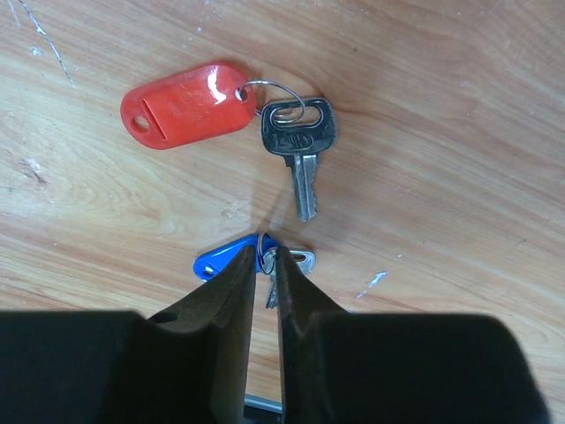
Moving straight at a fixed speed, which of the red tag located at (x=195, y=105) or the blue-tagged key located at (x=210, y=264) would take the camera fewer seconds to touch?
The red tag.

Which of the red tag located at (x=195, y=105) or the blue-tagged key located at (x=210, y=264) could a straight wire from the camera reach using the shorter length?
The red tag.

